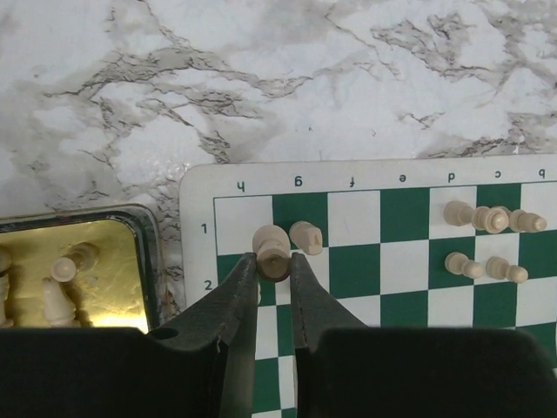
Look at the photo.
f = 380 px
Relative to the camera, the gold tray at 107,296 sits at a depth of 23.6cm.
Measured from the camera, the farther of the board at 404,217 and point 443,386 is the board at 404,217.
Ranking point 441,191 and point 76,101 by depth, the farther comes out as point 441,191.
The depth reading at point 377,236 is 25.9cm.
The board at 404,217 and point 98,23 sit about 22.7cm from each other.
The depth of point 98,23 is 22.4cm.
